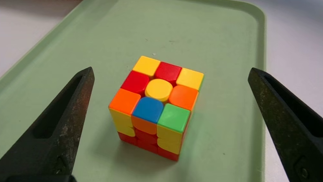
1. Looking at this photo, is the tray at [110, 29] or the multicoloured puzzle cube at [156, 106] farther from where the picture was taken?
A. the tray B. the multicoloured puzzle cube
A
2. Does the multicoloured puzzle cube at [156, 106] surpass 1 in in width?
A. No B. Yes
B
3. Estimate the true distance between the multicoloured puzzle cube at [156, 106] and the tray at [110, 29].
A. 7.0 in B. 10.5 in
A
